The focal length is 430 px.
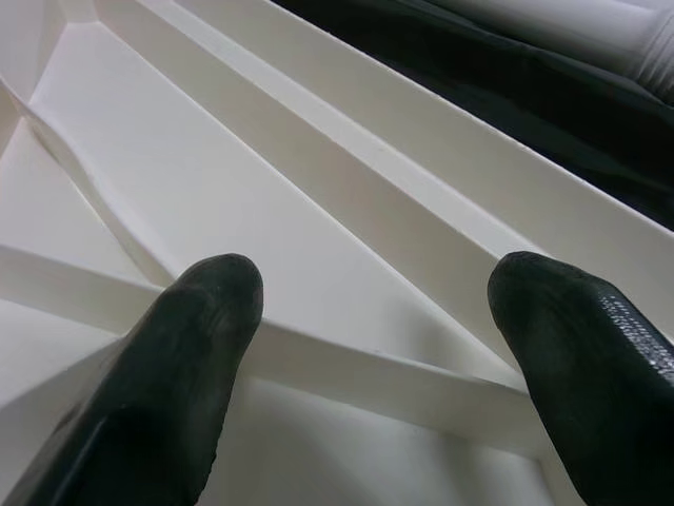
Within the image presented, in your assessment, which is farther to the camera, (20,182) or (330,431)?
(20,182)

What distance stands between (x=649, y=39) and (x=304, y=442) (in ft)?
0.97

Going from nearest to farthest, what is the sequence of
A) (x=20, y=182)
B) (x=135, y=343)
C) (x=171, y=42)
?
(x=135, y=343) < (x=20, y=182) < (x=171, y=42)

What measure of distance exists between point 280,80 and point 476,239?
11.7 cm

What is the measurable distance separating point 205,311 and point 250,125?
140 millimetres

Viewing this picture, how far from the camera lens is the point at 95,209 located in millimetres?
151

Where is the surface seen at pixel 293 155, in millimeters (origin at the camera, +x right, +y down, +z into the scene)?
(-20, -40, 179)

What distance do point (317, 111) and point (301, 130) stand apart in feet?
0.04

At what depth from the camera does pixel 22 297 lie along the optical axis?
116 mm

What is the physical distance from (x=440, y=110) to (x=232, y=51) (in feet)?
0.36

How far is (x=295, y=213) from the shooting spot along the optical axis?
167mm

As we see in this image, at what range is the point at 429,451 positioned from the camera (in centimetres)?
11.3

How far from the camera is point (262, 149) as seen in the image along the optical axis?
0.618 ft

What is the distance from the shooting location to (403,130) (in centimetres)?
17.2

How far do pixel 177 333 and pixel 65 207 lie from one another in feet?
0.38

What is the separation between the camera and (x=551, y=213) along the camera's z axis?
5.62 inches

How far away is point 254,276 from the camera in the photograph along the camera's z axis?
9.3 cm

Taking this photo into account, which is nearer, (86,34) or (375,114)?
(375,114)

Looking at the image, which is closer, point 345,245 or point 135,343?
point 135,343

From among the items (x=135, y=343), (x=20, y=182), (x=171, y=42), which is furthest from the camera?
(x=171, y=42)

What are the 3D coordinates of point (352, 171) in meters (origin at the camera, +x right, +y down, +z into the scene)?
(0.005, -0.031, 0.165)

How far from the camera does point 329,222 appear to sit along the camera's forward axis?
165mm

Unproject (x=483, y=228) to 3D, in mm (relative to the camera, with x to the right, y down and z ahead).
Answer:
(51, -8, 151)
